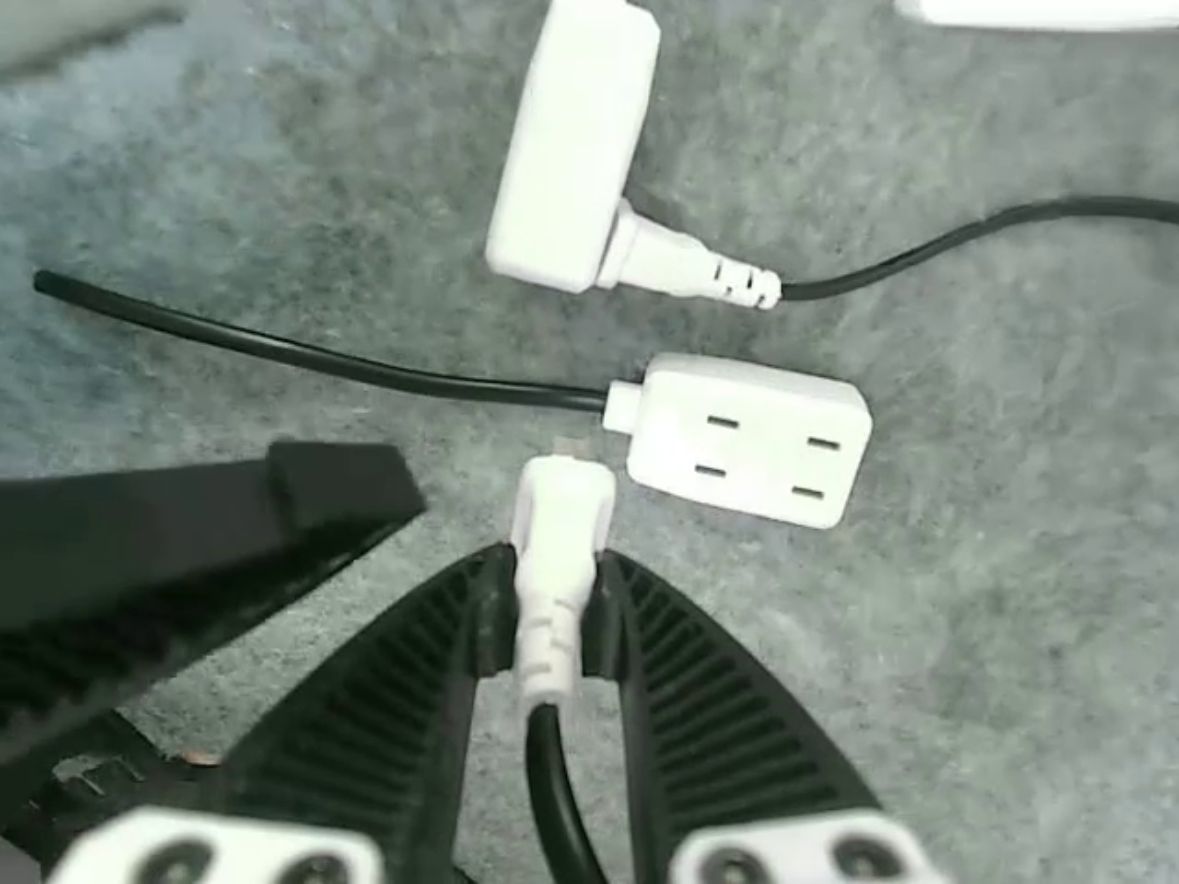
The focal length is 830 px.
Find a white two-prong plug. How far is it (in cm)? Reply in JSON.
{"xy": [560, 516], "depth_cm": 12.1}
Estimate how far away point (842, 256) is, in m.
0.181
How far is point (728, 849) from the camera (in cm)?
6.9
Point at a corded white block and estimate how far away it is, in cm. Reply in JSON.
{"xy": [575, 144], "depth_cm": 14.5}
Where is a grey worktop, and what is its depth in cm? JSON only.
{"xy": [1032, 608], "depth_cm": 22.0}
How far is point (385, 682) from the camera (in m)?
0.090
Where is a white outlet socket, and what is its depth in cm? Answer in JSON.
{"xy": [747, 439], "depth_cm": 18.0}
